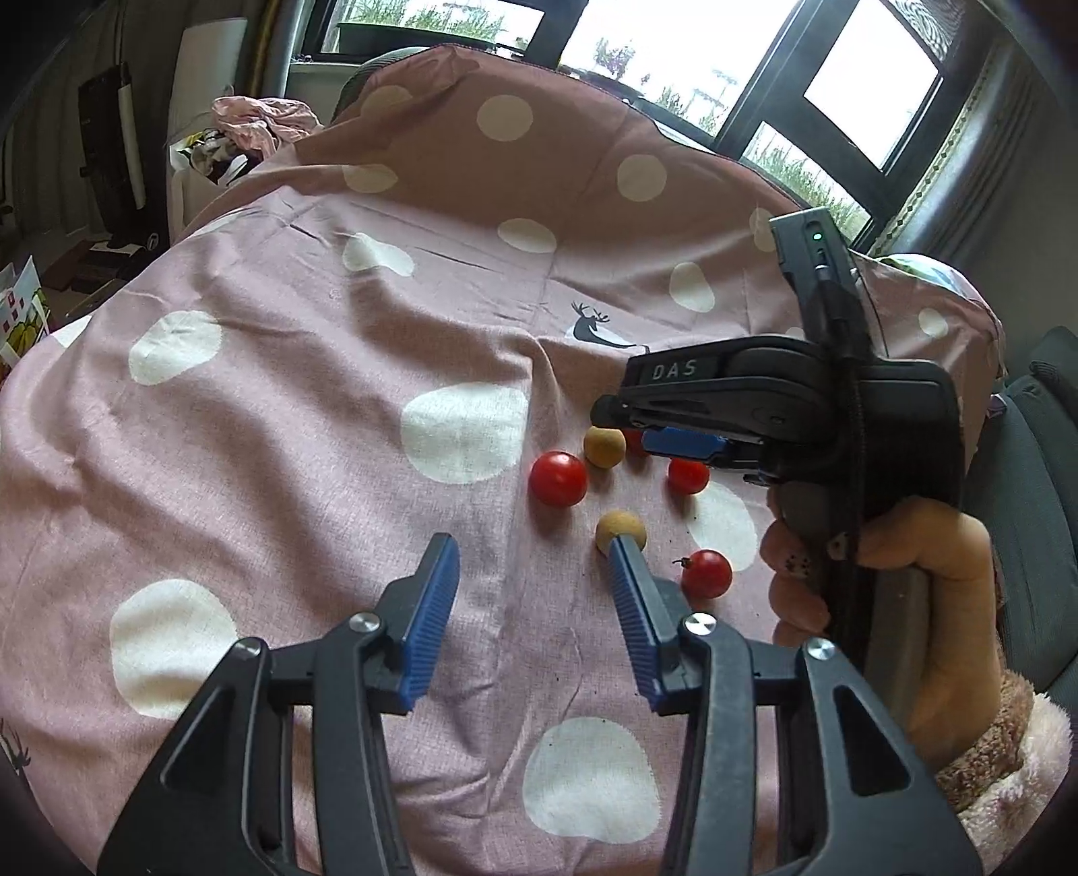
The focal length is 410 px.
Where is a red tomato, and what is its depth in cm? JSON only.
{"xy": [559, 476], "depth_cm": 20.7}
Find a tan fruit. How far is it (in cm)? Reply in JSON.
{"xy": [604, 445], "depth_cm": 23.8}
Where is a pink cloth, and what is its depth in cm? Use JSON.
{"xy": [345, 369], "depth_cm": 20.4}
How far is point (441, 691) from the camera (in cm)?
11.9
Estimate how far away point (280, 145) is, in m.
0.353
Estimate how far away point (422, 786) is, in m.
0.091
